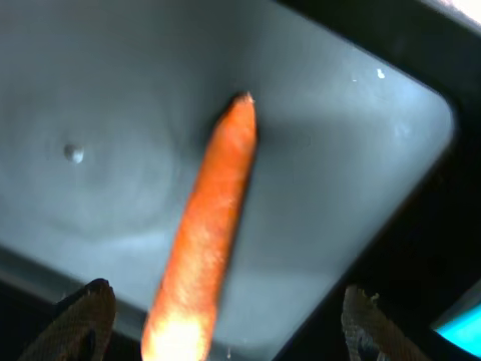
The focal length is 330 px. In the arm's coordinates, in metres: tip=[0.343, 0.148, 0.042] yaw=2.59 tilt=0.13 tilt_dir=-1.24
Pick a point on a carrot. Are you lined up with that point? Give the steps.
Carrot: at (180, 322)
Spot straight below the gripper: (236, 232)
Offset right in the image ≈ -0.022 m
Offset up in the image ≈ -0.037 m
Image right, in the arm's axes = (cos(yaw), sin(yaw)) = (cos(2.59), sin(2.59)) = (-0.852, 0.524)
Image up, in the arm's axes = (-sin(yaw), cos(yaw)) = (-0.524, -0.852)
Move = offset right × image right + offset up × image up = -0.022 × (-0.852, 0.524) + (-0.037) × (-0.524, -0.852) = (0.038, 0.020) m
New position = tip + move = (0.343, 0.148) + (0.038, 0.020) = (0.381, 0.168) m
Distance to move = √(0.038² + 0.020²) = 0.043 m
Lined up (within 0.02 m)? 0.043 ≥ 0.02, so no
